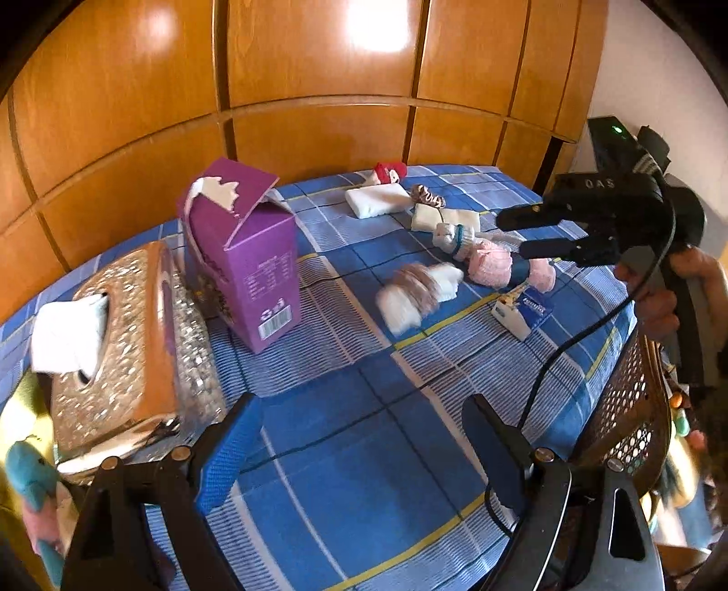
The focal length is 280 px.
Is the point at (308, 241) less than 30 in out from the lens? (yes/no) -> yes
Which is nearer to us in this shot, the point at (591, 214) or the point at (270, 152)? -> the point at (591, 214)
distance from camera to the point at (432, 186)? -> 20.2 in
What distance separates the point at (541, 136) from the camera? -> 29.2 in
